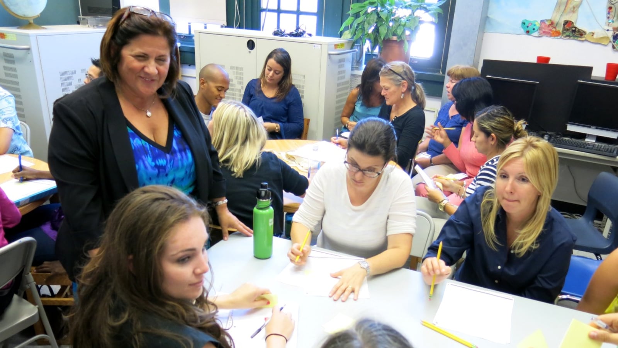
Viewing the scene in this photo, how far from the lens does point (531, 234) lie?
1580 mm

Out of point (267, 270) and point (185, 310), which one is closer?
point (185, 310)

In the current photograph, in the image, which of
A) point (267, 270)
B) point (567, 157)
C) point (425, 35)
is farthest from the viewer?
point (425, 35)

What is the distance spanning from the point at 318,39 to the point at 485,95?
1.61 m

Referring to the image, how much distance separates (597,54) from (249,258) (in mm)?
3776

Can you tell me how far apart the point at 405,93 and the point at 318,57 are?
1.00 meters

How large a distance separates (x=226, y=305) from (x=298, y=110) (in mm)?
2674

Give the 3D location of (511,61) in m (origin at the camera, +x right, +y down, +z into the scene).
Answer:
(1.84, -1.02, 3.86)

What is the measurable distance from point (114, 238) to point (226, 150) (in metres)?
1.25

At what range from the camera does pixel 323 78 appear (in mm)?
3895

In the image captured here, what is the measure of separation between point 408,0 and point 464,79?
1.40 metres

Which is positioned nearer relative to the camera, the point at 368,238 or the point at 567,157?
the point at 368,238

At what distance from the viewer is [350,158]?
169 cm

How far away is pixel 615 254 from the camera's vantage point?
1.55 m

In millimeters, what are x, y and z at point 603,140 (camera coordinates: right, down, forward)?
(2486, -279, 3598)

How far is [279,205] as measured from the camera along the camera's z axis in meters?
2.28

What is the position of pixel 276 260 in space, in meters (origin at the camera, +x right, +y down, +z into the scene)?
(-0.12, 0.33, 1.61)

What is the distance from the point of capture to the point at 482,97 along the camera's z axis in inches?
118

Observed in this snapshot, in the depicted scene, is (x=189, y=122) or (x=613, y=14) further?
(x=613, y=14)

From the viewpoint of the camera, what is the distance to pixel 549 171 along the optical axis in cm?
159

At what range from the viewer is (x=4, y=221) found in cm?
191

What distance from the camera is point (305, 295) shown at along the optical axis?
141cm

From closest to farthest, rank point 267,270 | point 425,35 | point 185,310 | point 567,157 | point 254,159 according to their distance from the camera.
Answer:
1. point 185,310
2. point 267,270
3. point 254,159
4. point 567,157
5. point 425,35
